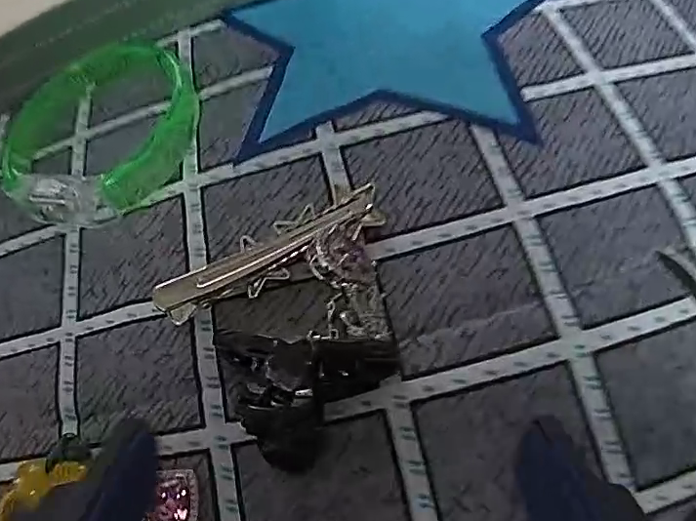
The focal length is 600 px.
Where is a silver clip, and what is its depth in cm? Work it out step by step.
Location: (181, 296)
Edge pixels: (159, 309), (373, 206)
Size in the image = √((373 - 159)² + (309 - 206)²) = 237 px
True size ≈ 6.0 cm
Distance = focal length · true size / size in the image = 600 · 6.0 / 237 = 15.2 cm
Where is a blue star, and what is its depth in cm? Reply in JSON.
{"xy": [402, 27], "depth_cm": 19.2}
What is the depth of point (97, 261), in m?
0.17
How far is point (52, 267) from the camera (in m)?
0.17
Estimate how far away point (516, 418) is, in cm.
12.5
